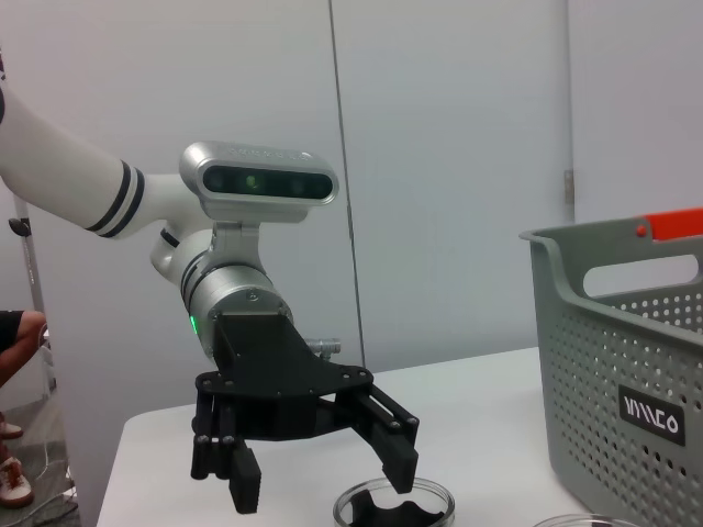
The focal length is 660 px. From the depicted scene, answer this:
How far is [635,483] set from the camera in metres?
0.41

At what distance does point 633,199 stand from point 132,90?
0.63 metres

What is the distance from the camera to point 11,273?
2472 millimetres

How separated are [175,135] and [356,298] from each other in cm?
31.8

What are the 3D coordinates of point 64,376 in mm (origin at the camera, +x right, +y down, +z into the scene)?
(-387, 145, 883)

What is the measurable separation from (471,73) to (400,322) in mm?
346

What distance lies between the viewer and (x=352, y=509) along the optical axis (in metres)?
0.51

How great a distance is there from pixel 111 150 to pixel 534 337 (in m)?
0.61

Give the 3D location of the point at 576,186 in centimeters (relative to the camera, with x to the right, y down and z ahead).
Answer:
(28.9, -10.7, 88.8)

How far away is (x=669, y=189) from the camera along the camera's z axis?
72.8 cm

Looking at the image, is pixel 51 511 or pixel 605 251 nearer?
pixel 605 251

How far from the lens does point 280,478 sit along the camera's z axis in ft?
1.95

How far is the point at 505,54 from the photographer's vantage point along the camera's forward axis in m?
0.88

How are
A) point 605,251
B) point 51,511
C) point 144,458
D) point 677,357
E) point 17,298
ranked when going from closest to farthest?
point 677,357 → point 605,251 → point 144,458 → point 51,511 → point 17,298

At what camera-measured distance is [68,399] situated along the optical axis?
0.89 m

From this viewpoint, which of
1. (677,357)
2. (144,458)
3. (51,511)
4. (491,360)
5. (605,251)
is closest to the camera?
(677,357)

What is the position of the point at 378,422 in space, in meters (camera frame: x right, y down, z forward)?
(0.012, 0.090, 0.384)

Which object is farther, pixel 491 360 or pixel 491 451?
pixel 491 360

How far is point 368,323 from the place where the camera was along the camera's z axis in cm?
91.2

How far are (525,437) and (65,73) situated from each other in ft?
2.27

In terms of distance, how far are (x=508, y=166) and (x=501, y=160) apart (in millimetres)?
12

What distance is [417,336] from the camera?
3.017 ft

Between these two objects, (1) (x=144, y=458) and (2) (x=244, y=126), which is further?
(2) (x=244, y=126)
